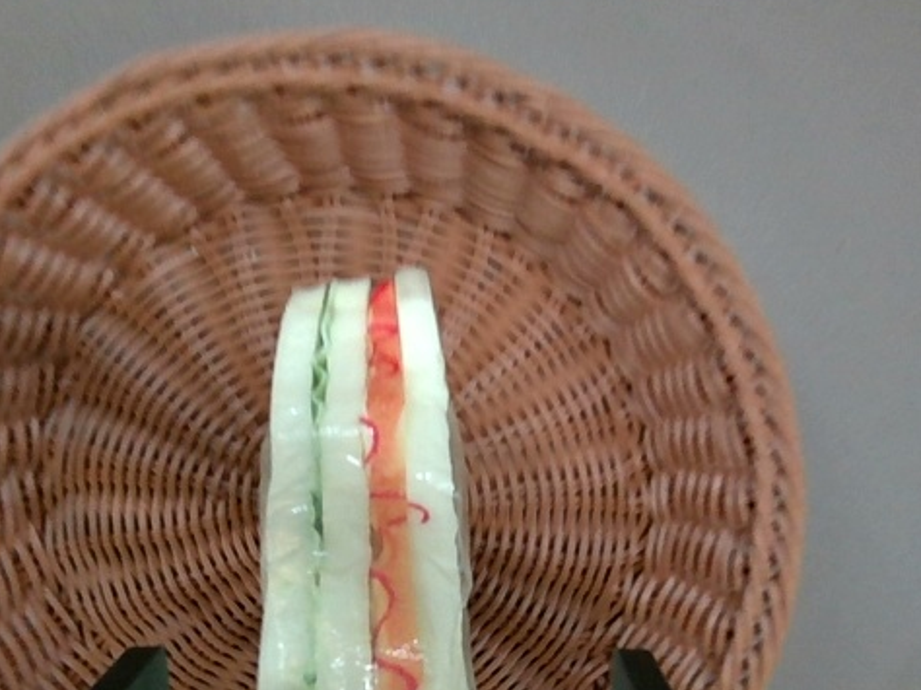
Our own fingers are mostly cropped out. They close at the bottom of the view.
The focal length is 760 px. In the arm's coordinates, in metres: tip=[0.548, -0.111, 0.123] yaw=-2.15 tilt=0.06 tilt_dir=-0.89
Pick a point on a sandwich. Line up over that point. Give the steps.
Sandwich: pixel (362, 566)
Spot straight below the gripper: (396, 657)
Error right in the image ≈ -0.008 m
Error up in the image ≈ 0.018 m
Image right, in the arm's axes = (cos(yaw), sin(yaw)) = (cos(-2.15), sin(-2.15)) = (-0.547, -0.837)
Image up, in the arm's axes = (-sin(yaw), cos(yaw)) = (0.837, -0.547)
Move = error right × image right + error up × image up = -0.008 × (-0.547, -0.837) + 0.018 × (0.837, -0.547) = (0.019, -0.003) m
New position = tip + move = (0.548, -0.111) + (0.019, -0.003) = (0.567, -0.114) m
Length of the move = √(0.019² + (-0.003)²) = 0.019 m
Lined up before the move (within 0.02 m)? 0.019 < 0.02, so yes
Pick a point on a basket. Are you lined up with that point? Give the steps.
Basket: pixel (59, 391)
Spot straight below the gripper: (396, 657)
Error right in the image ≈ -0.125 m
Error up in the image ≈ 0.054 m
Image right, in the arm's axes = (cos(yaw), sin(yaw)) = (cos(-2.15), sin(-2.15)) = (-0.547, -0.837)
Image up, in the arm's axes = (-sin(yaw), cos(yaw)) = (0.837, -0.547)
Move = error right × image right + error up × image up = -0.125 × (-0.547, -0.837) + 0.054 × (0.837, -0.547) = (0.114, 0.075) m
New position = tip + move = (0.548, -0.111) + (0.114, 0.075) = (0.662, -0.036) m
Length of the move = √(0.114² + 0.075²) = 0.136 m
Lined up (within 0.02 m)? 0.136 ≥ 0.02, so no
